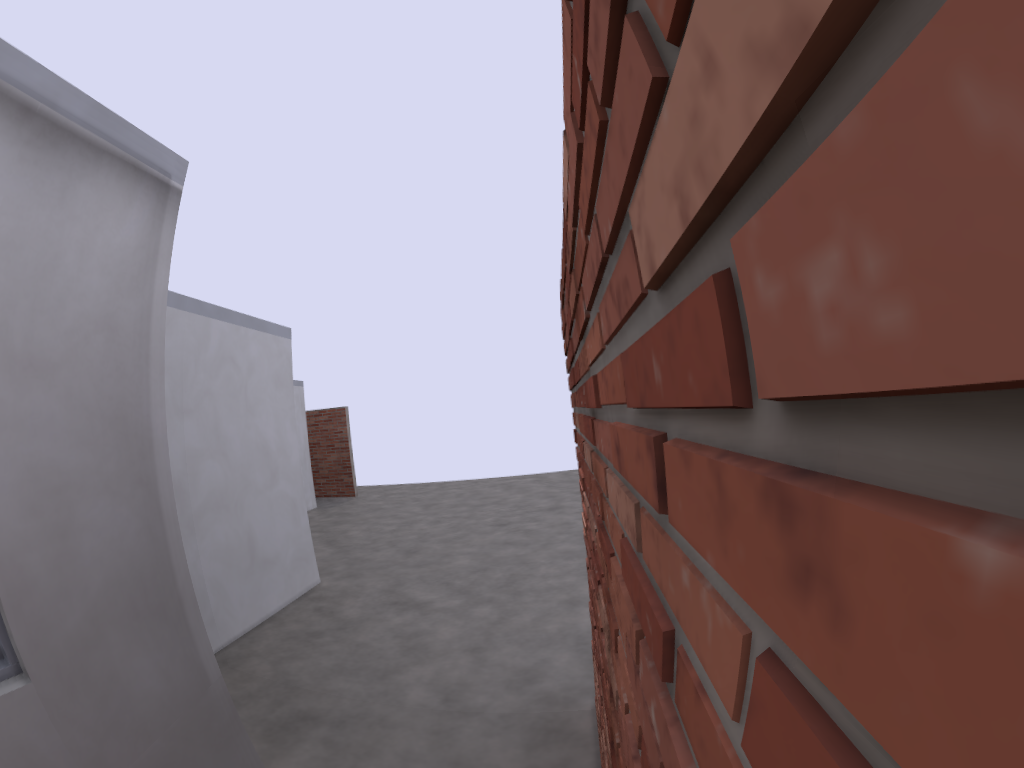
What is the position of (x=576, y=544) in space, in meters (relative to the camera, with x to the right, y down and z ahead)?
(0.728, 1.812, 4.456)

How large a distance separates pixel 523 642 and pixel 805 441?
2.924 m

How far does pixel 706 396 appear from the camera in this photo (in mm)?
165

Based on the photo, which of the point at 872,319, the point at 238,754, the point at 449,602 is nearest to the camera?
the point at 872,319

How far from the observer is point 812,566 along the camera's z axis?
0.267ft

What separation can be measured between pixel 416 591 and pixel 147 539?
9.771 feet

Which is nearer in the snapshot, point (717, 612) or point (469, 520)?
point (717, 612)

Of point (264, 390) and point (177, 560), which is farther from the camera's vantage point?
point (264, 390)

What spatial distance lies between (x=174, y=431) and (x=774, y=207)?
3.242m

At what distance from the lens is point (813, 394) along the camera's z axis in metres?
0.083

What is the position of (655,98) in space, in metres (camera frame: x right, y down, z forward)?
(0.070, -0.139, 0.162)

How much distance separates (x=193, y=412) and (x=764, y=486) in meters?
3.357

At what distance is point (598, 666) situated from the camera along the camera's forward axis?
123.5 cm

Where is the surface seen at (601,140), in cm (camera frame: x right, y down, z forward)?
(7.6, -20.8, 31.0)

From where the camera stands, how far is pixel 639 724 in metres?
0.373

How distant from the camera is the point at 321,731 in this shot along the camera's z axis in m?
1.475

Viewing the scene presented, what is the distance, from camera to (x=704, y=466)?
169 mm

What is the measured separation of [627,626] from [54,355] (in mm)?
1434

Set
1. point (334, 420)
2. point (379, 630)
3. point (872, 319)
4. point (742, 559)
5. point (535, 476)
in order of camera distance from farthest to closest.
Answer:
point (535, 476) → point (334, 420) → point (379, 630) → point (742, 559) → point (872, 319)

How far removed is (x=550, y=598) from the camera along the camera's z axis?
123.25 inches

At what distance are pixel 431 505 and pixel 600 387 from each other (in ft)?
24.378

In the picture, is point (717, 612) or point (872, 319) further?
point (717, 612)

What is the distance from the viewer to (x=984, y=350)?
0.031 m
